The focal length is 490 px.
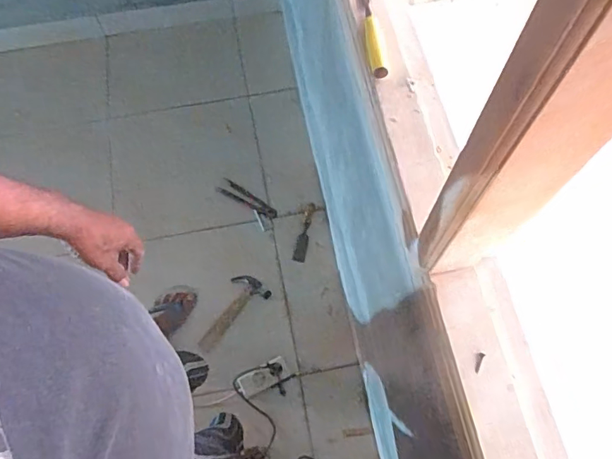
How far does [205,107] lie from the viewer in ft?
5.974

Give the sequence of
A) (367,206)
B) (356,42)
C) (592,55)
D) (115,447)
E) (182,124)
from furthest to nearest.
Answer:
(182,124) > (367,206) > (356,42) > (115,447) > (592,55)

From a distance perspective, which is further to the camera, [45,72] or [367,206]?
[45,72]

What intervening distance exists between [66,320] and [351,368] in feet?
3.755

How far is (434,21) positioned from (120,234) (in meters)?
1.991

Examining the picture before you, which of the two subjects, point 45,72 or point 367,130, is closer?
point 367,130

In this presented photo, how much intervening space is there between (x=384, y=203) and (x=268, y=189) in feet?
2.850

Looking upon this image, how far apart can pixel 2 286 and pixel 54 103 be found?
1.868 m

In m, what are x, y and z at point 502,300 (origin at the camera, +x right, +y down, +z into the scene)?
(0.247, 0.089, 0.615)

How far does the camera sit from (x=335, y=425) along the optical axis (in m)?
1.323

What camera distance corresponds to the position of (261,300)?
145.6 centimetres

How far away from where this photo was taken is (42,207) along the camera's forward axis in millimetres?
531

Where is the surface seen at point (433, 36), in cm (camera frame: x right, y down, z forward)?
(58.8, -88.8, 226.7)

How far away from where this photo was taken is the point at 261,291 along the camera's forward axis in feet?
4.808

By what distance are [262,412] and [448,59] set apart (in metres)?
1.874

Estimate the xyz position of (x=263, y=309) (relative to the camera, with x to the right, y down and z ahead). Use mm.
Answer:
(-125, 238, 1446)

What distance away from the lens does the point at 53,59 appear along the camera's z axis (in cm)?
191.6

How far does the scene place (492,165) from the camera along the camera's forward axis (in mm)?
382

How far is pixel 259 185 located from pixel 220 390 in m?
0.669

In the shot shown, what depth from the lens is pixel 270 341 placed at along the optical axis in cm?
141.3

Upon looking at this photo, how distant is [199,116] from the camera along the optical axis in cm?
181.6

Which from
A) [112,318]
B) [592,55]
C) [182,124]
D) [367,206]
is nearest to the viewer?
[592,55]
